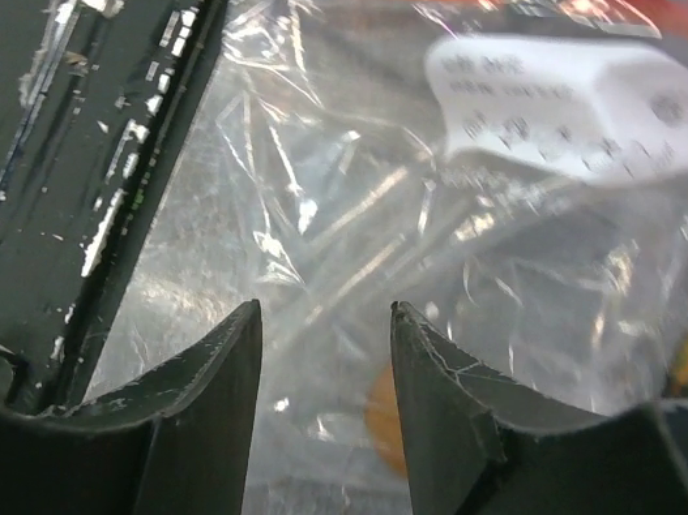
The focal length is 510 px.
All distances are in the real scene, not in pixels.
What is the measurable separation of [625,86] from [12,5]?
11.57 inches

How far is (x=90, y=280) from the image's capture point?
26.0 cm

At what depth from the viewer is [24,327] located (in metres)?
0.256

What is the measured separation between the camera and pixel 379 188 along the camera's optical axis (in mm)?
263

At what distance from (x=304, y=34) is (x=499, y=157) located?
129 mm

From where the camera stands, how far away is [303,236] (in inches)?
10.27

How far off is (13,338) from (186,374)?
0.218 meters

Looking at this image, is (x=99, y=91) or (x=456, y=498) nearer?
(x=456, y=498)

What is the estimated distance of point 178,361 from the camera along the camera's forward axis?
0.098 m

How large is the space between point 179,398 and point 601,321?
0.787 ft

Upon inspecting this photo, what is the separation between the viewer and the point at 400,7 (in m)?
0.267

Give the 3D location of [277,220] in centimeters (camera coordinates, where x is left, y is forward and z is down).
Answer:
(3.4, 26.1, -1.9)

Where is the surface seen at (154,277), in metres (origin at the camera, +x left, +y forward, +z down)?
(0.097, 0.259, 0.010)

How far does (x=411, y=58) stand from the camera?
265 millimetres

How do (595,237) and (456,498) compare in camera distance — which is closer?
(456,498)

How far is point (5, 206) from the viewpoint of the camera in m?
0.257

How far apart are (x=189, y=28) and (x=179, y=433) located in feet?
0.830

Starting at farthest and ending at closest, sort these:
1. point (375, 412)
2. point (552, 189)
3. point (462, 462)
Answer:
1. point (375, 412)
2. point (552, 189)
3. point (462, 462)

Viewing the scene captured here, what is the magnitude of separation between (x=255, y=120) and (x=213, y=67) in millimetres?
37

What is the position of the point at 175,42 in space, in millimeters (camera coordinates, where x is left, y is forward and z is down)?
(89, 265, -114)

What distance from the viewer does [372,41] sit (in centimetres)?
26.6

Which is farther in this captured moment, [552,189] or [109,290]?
[109,290]

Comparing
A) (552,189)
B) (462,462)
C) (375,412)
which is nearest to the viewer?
(462,462)
